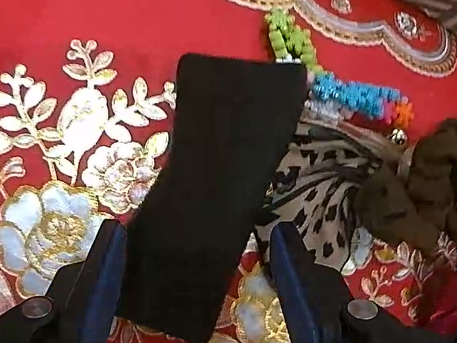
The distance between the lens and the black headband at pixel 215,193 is 5 inches.
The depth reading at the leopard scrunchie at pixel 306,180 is 6 inches.
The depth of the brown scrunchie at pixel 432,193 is 5 inches.
